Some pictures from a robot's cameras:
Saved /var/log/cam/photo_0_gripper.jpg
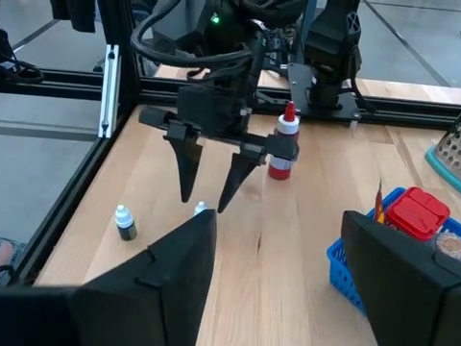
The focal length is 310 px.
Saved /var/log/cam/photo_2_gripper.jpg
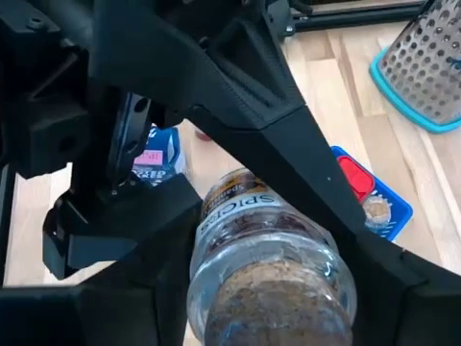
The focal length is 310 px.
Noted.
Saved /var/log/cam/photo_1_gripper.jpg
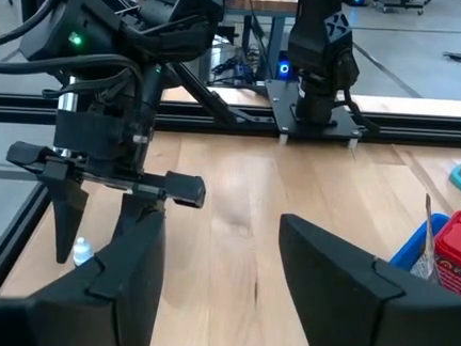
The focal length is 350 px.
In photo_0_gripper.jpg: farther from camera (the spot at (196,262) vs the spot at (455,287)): the spot at (196,262)
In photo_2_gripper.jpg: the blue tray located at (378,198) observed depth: 13.2 inches
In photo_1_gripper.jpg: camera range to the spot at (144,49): 11.3 inches
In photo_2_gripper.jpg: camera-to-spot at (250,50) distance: 3.6 inches
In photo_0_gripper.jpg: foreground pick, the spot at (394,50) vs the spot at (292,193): the spot at (292,193)
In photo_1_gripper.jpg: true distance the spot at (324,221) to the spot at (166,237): 7.2 inches
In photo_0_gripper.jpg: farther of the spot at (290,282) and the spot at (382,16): the spot at (382,16)
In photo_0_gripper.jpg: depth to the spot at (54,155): 70.7 inches
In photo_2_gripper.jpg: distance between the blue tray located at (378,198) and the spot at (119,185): 11.4 inches
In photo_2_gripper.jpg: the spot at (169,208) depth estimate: 5.2 inches
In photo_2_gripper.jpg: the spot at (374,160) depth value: 16.5 inches
